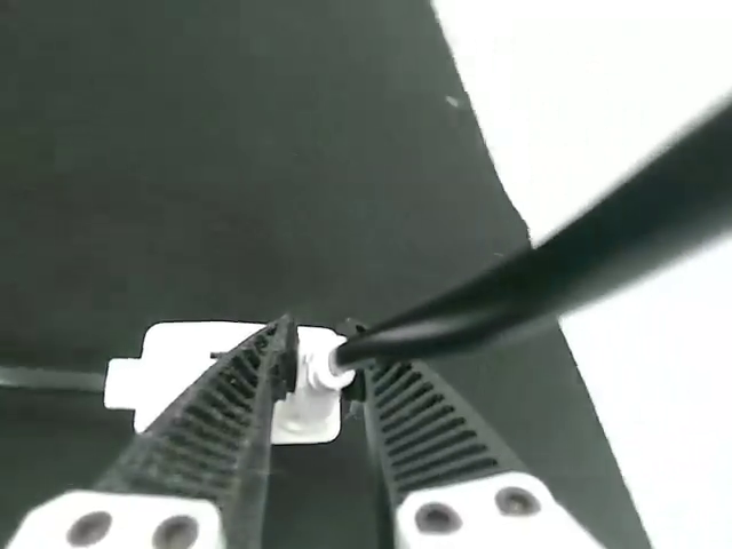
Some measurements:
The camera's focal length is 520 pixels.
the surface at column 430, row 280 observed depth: 274 mm.
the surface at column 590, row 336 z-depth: 369 mm.
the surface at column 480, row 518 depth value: 74 mm.
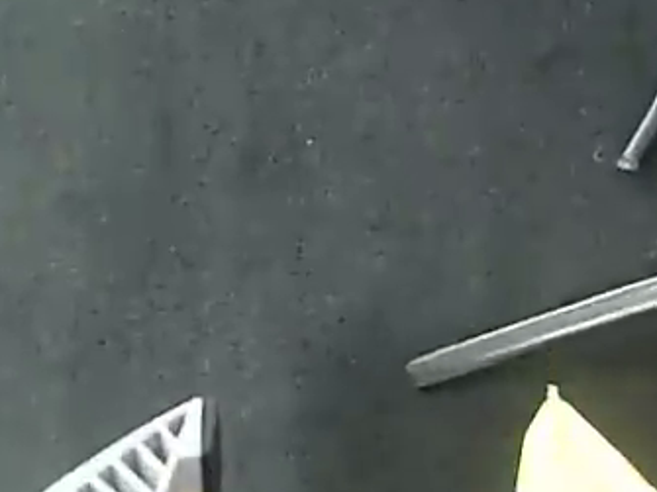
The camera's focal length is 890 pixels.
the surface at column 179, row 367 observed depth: 148 mm.
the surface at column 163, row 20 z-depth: 160 mm.
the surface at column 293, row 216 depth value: 149 mm.
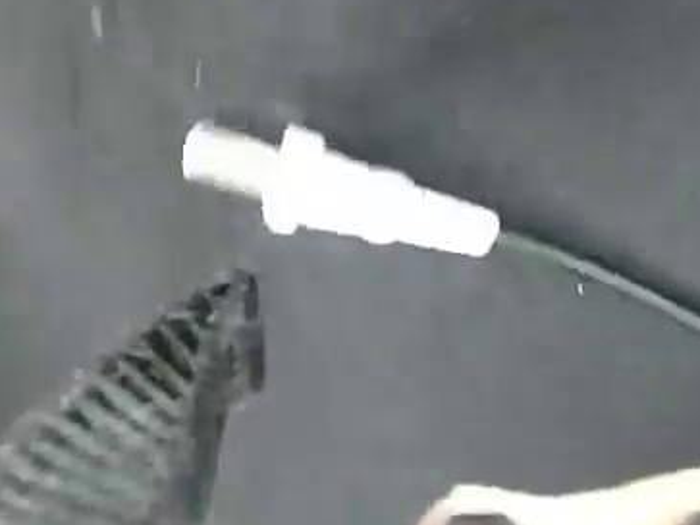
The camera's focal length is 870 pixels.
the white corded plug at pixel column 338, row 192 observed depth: 152 mm.
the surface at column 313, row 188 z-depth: 152 mm.
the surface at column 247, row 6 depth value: 139 mm.
